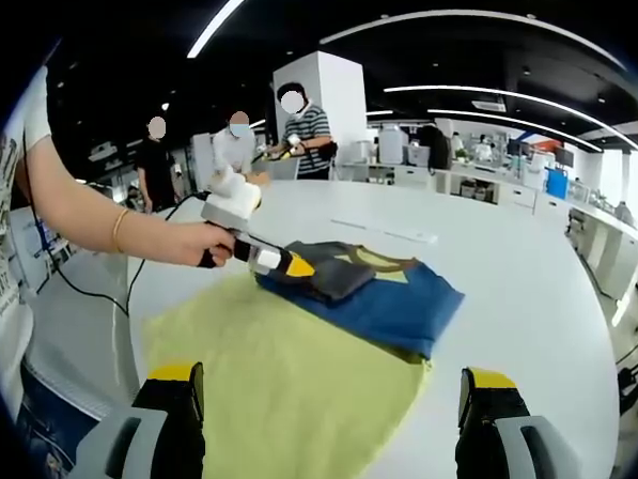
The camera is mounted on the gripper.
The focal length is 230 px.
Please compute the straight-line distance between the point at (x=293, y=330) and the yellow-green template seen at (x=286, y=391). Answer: 9 cm
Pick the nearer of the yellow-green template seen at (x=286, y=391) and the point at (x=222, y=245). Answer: the yellow-green template seen at (x=286, y=391)
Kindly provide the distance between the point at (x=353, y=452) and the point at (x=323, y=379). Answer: 9 cm
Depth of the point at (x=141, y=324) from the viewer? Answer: 28 cm
